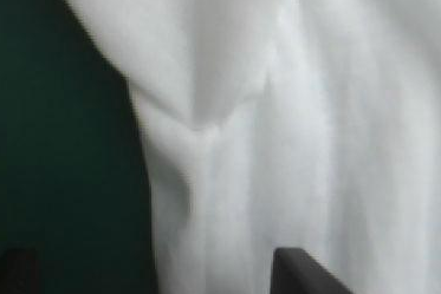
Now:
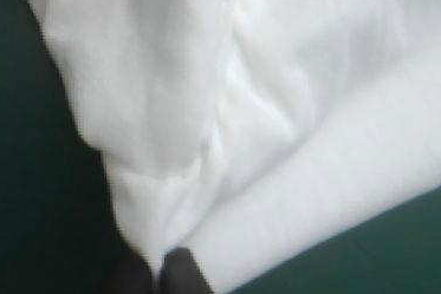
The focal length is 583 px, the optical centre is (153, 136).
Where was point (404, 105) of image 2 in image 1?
out of view
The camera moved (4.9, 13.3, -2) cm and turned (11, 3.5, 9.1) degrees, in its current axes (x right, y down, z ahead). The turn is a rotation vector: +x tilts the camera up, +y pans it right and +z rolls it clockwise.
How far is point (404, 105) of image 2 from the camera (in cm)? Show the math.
Same point in image 1: out of view, so can't triangulate
Depth by eye ~ 15.6 cm
